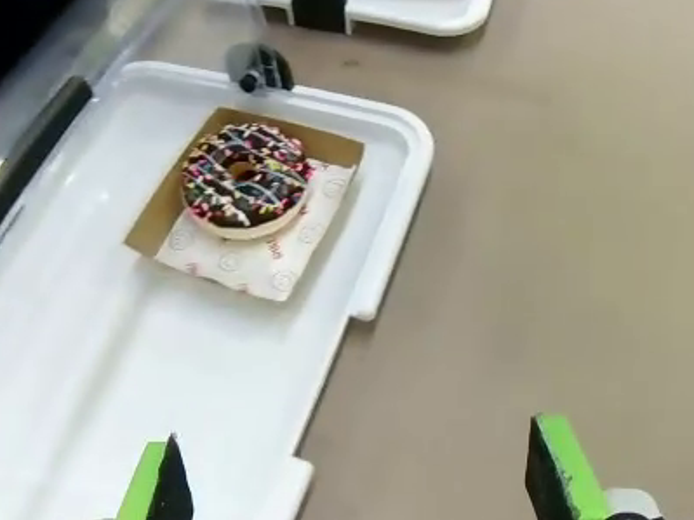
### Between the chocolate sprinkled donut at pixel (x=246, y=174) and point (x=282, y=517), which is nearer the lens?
Point (x=282, y=517) is closer.

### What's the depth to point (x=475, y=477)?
It's roughly 0.367 m from the lens.

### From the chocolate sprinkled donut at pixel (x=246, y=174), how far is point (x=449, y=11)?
My estimate is 0.268 m.

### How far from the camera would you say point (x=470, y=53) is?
It's roughly 0.554 m from the lens.

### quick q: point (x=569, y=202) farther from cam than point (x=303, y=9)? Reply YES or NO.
NO.

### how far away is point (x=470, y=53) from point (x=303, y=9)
I'd say 0.163 m.

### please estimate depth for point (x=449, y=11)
Depth: 0.560 m.

